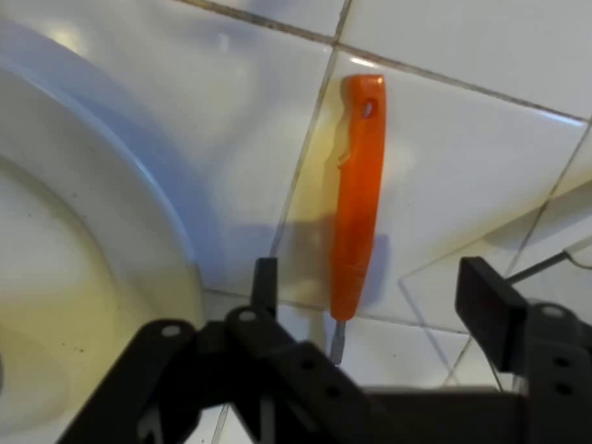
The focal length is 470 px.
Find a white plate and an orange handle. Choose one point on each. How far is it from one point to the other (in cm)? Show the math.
White plate: pixel (26, 236), depth ≈ 17.7 cm
Orange handle: pixel (362, 164), depth ≈ 17.7 cm
Gap in the image plane ≈ 12.8 cm
Depth gap = 17.7 − 17.7 = 0.0 cm
Straight-line distance = √(gap in the image plane² + depth gap²) = √(12.8² + 0.0²) = 12.8 cm
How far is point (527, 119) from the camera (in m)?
0.18
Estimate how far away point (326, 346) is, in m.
0.23
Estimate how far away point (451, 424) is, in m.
0.09
